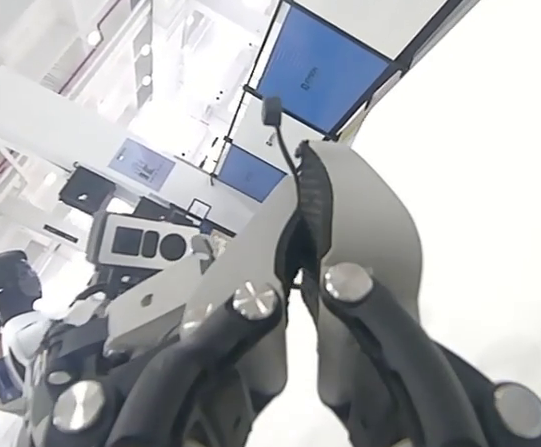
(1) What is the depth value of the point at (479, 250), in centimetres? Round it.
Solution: 28 centimetres from the camera.
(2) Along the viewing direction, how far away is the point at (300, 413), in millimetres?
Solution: Depth: 453 millimetres.
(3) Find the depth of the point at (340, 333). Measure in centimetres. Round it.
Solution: Somewhere near 9 centimetres.
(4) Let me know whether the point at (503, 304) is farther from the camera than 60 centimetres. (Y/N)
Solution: N
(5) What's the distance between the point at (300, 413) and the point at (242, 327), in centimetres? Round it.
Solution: About 40 centimetres apart.
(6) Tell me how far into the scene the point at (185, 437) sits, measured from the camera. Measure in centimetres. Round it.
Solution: Around 8 centimetres.
